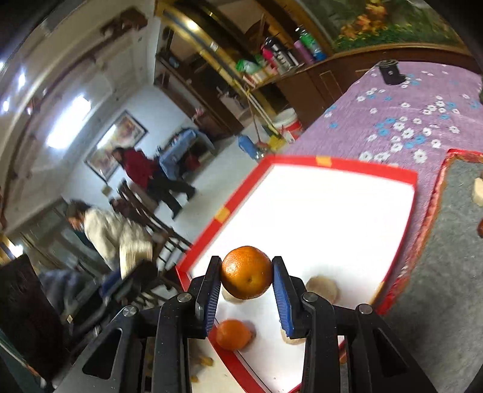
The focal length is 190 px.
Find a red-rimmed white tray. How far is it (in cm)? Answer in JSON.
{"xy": [332, 169], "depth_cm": 23.6}
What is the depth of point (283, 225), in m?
0.24
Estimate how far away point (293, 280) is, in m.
0.10
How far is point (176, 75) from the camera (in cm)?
270.7
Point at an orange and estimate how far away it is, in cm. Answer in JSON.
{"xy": [246, 272], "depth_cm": 10.4}
